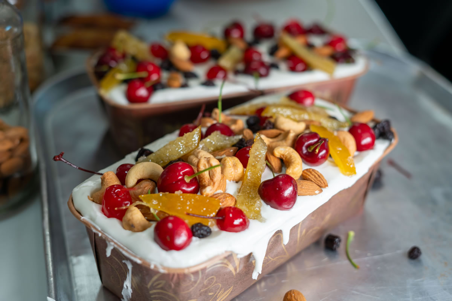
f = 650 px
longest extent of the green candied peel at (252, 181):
2.0 inches
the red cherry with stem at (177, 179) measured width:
0.9 inches
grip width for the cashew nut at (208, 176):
0.5 inches
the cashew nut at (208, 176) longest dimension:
1.0 inches
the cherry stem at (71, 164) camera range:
15.3 inches
